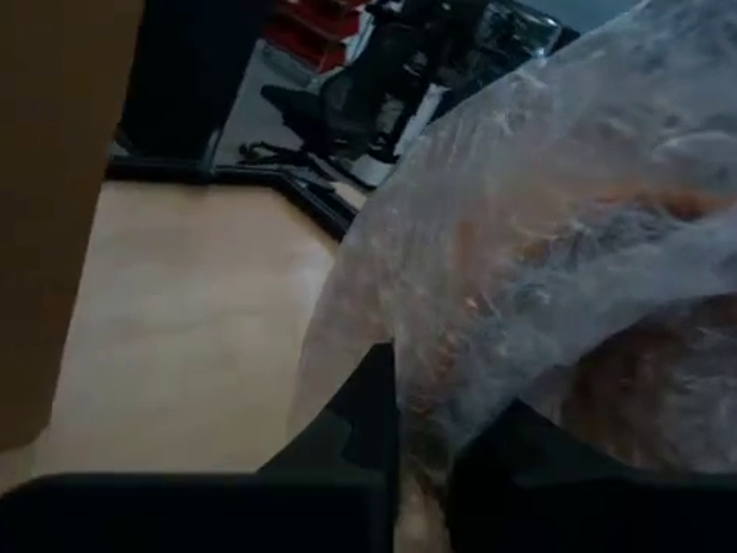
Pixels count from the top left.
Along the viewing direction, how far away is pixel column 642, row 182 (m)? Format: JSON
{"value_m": 0.077}

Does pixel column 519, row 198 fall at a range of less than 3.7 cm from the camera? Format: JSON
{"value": false}

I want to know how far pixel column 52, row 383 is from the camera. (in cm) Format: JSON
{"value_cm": 22.7}

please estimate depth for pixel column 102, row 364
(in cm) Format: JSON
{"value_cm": 30.6}

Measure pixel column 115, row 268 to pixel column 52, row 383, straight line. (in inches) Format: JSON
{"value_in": 7.0}

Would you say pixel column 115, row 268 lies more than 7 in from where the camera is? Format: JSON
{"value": true}

